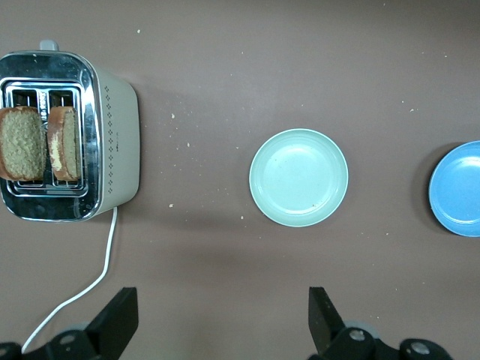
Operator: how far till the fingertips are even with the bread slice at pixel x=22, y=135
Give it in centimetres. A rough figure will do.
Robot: roughly 25cm
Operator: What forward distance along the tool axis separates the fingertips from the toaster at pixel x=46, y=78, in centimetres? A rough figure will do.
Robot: roughly 26cm
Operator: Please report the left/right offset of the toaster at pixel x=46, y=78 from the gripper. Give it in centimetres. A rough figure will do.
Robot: left: 27cm
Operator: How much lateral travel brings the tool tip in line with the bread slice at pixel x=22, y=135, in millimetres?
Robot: left: 300mm
